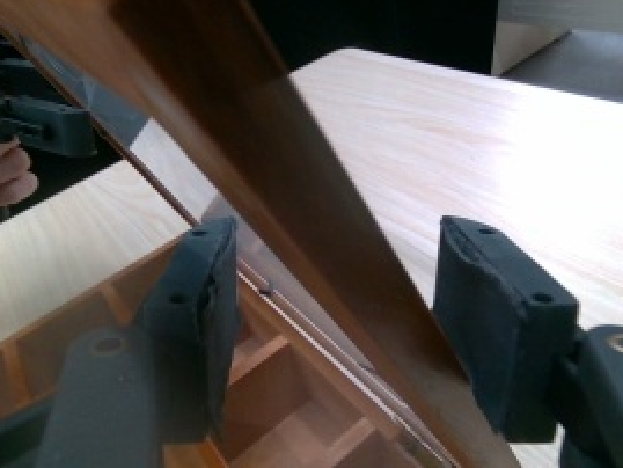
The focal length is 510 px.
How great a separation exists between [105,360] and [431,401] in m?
0.052

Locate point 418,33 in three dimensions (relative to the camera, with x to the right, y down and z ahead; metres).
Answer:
(0.282, -0.532, 1.336)

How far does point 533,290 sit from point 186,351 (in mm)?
51

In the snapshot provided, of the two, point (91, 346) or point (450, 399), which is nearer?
point (91, 346)

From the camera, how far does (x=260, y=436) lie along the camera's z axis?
266 millimetres

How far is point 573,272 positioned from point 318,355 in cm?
17.5

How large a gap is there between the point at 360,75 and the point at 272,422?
0.463m

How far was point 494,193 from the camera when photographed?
1.256ft

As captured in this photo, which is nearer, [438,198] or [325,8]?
[438,198]

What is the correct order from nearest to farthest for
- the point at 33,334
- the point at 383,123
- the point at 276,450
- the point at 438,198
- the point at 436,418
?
the point at 436,418, the point at 276,450, the point at 33,334, the point at 438,198, the point at 383,123

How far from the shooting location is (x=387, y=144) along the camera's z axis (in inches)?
18.66

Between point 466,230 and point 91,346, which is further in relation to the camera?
point 466,230

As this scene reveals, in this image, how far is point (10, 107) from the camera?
0.224 metres

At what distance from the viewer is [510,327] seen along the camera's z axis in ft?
0.243

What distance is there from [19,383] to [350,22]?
1.188m

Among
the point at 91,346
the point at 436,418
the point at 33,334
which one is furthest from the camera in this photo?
the point at 33,334

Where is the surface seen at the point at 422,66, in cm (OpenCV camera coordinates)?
(13.1, -19.8, 59.6)

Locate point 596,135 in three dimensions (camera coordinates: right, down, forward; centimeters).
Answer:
(22.9, -7.9, 41.0)

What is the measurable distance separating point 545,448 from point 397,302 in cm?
20.7

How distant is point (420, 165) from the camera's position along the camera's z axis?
1.425ft

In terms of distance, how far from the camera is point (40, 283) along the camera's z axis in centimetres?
42.8

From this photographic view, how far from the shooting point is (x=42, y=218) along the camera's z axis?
51.8 centimetres

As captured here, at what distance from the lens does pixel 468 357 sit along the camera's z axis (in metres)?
0.088
